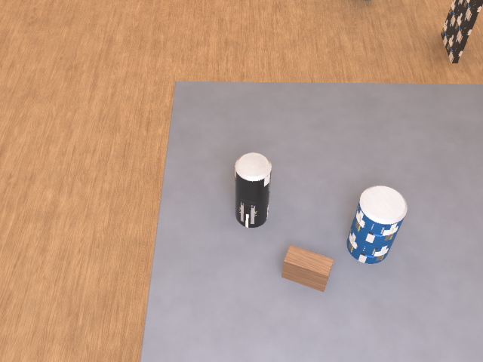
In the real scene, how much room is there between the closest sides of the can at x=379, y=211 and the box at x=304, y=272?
About 5.0 centimeters.
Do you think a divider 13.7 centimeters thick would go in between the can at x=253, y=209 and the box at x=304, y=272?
No.
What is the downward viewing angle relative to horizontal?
About 52°.
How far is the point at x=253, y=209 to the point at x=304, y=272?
About 12.4 centimeters.
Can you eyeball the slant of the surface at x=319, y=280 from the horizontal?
About 90°.
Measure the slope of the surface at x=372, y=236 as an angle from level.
About 90°.
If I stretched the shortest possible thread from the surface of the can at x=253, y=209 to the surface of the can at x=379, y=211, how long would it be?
About 13.2 centimeters.
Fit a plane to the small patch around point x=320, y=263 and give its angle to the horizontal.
About 0°.
